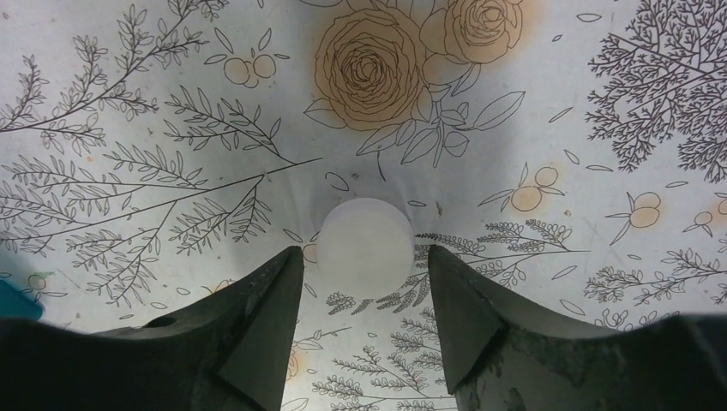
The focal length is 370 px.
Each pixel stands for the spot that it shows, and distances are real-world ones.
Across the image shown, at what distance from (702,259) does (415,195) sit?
0.122 meters

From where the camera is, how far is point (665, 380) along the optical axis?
35 mm

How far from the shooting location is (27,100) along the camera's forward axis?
0.463 feet

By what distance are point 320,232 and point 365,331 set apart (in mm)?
57

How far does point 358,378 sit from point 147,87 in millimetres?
157

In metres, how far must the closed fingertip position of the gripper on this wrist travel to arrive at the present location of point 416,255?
0.023

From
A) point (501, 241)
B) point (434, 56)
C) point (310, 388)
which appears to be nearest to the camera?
point (434, 56)

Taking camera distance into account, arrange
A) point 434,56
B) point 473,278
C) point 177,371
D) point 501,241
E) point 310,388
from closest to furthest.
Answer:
point 177,371, point 473,278, point 434,56, point 501,241, point 310,388

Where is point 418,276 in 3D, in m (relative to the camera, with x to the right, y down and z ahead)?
(0.022, 0.029, 0.160)

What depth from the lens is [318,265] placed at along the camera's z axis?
5.77 inches

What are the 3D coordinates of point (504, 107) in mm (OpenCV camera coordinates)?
(50, -37, 134)

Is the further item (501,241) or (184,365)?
(501,241)

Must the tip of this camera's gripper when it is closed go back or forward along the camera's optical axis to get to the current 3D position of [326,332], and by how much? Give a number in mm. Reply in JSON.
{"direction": "forward", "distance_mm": 23}

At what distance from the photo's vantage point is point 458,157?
141 millimetres

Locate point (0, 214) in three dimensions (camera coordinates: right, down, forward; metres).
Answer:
(-0.159, 0.002, 0.159)

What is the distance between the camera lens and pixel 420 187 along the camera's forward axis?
0.146 m

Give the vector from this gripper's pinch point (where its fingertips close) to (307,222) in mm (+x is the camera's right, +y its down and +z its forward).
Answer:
(-24, -13, 4)

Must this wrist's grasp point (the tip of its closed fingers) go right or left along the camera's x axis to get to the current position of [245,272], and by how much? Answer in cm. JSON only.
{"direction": "left", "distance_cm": 5.3}

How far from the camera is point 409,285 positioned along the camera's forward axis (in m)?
0.162

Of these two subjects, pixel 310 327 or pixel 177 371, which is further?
pixel 310 327

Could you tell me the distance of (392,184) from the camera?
146mm

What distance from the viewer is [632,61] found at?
0.415 feet

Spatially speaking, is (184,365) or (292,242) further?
(292,242)

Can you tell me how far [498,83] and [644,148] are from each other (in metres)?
0.061

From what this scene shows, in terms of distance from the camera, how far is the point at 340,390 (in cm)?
18.5

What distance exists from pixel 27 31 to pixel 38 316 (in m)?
0.127

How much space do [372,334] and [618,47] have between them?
0.486 feet
